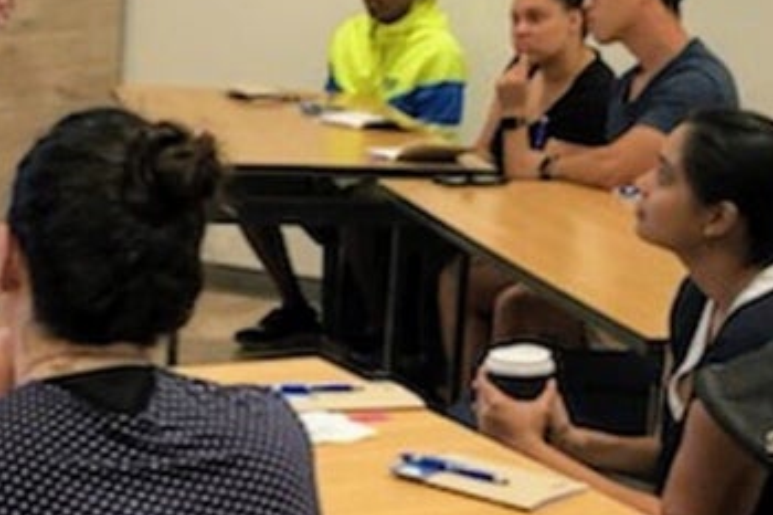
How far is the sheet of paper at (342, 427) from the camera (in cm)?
244.7
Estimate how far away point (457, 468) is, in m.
2.301
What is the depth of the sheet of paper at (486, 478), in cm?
226.4
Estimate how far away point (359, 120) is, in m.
5.379
